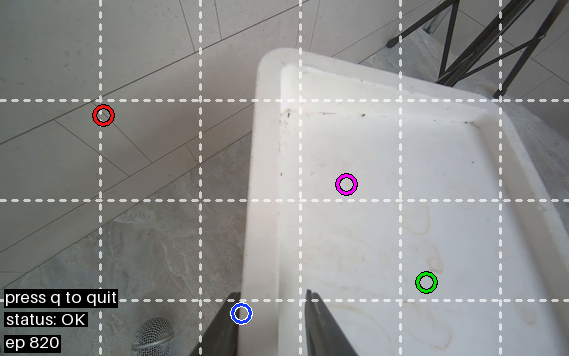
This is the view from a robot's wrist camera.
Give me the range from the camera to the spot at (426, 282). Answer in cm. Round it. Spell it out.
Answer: Twelve centimetres
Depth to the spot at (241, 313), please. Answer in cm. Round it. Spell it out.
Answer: Seven centimetres
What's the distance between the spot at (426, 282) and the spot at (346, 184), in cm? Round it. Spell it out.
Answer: Seven centimetres
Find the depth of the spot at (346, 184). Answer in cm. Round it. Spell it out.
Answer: Thirteen centimetres
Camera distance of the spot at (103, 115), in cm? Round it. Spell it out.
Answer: Twenty-three centimetres
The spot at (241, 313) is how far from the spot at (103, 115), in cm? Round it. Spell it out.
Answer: Twenty-seven centimetres
